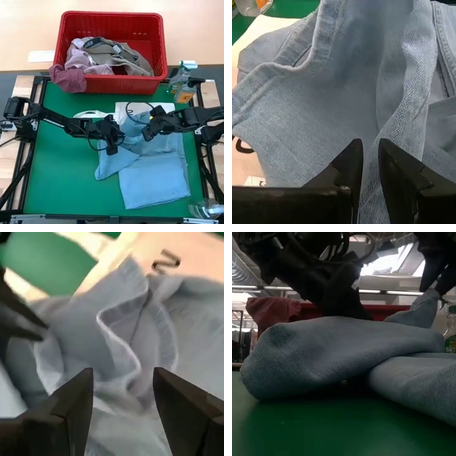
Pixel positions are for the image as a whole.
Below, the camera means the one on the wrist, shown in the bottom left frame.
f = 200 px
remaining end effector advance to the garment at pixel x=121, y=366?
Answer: ~102 mm
